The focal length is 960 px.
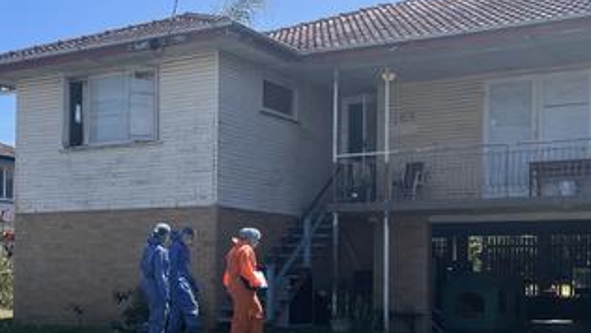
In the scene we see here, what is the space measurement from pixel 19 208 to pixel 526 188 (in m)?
9.26

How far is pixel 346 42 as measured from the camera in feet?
53.3

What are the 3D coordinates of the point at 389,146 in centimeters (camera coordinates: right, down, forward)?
(169, -35, 1751)

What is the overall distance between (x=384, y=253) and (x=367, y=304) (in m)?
1.30

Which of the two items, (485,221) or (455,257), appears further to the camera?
(455,257)

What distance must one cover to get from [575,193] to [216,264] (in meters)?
5.65

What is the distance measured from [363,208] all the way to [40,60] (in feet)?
20.9

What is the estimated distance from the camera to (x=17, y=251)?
1812 cm

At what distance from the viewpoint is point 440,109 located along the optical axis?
17225mm

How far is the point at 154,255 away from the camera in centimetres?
1264

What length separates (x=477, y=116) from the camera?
16.9 m

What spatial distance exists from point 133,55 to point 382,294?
19.6ft

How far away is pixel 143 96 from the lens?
1684 centimetres

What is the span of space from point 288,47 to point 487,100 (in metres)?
3.57

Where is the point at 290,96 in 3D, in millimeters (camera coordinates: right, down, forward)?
(-94, -1333, 18346)

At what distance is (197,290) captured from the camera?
50.1 feet

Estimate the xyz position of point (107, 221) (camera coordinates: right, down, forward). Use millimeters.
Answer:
(-3341, 982, 16987)

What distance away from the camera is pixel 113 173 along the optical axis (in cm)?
1700

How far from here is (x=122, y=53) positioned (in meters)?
16.3

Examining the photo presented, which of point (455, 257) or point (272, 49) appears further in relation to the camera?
point (455, 257)

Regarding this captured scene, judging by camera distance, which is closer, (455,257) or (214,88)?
(214,88)
